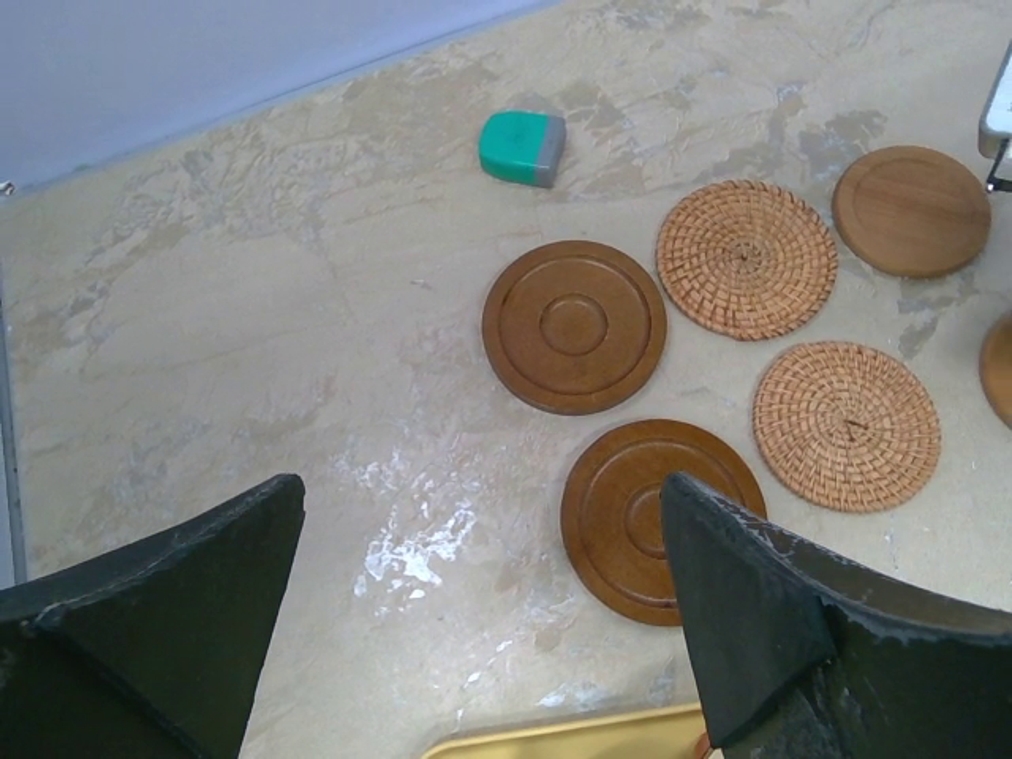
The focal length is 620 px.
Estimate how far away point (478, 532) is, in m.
0.346
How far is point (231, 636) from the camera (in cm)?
10.9
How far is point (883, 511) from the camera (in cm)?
32.9
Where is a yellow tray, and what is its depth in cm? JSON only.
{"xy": [661, 734], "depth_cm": 30.4}
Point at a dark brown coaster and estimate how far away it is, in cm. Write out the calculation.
Position in the image: (574, 323)
Opposite edges: (483, 327), (666, 327)
Size in the image = 666 - 483 = 183 px
Actual size ~ 10.9 cm
Distance = focal length * actual size / size in the image = 620 * 10.9 / 183 = 36.9 cm
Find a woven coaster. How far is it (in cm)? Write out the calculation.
Position in the image: (747, 253)
Opposite edges: (660, 230), (830, 287)
Size in the image = sqrt((830 - 660)**2 + (287 - 230)**2) = 179 px
Actual size ~ 10.6 cm
Distance = focal length * actual size / size in the image = 620 * 10.6 / 179 = 36.7 cm
